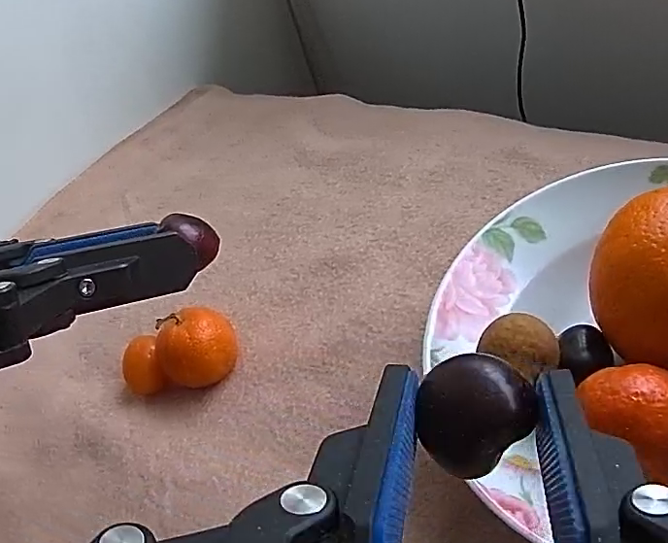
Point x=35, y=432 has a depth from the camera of 28.0 centimetres.
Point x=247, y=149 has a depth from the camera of 42.2 centimetres.
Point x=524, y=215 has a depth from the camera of 23.5 centimetres.
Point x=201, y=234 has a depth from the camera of 19.7 centimetres.
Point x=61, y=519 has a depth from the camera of 23.4 centimetres.
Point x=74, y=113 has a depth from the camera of 45.4 centimetres.
